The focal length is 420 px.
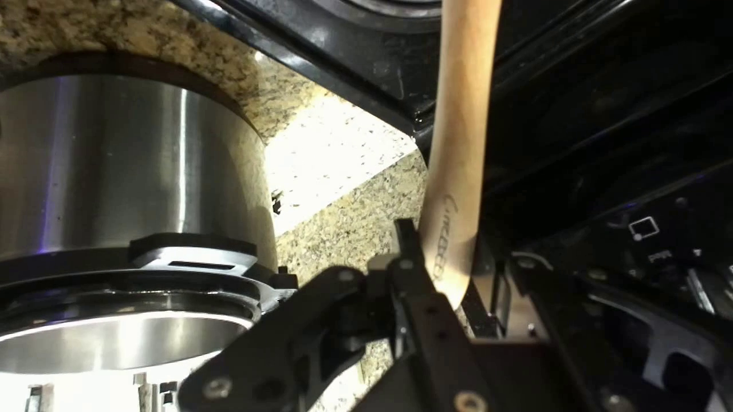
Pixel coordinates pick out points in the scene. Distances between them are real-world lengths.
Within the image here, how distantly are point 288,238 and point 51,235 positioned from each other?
0.440 m

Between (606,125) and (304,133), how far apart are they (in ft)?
0.973

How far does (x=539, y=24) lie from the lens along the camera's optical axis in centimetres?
32.4

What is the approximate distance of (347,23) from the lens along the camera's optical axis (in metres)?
0.288

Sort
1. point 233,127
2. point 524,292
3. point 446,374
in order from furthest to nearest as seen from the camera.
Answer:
point 233,127
point 524,292
point 446,374

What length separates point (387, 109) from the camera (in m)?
0.366

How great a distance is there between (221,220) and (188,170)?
0.042 m

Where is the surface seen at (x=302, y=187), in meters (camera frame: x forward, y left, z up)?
(0.575, 0.092, 0.027)

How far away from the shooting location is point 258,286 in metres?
0.318

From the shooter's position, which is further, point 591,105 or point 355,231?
point 355,231

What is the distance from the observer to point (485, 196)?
0.363 metres

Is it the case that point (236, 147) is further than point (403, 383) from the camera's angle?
Yes

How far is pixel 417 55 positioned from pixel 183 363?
35.3 cm

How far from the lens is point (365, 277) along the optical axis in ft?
0.408

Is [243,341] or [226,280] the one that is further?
[226,280]

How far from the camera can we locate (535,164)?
340mm

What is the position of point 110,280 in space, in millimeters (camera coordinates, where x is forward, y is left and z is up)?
(247, 152, -43)

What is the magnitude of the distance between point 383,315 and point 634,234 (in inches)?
8.81

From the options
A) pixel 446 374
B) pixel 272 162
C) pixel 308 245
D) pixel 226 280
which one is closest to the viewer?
pixel 446 374

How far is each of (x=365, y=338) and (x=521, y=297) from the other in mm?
45

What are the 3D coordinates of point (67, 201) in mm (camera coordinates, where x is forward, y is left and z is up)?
(254, 182, 4)

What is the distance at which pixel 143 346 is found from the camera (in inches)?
15.56

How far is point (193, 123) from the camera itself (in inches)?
12.55
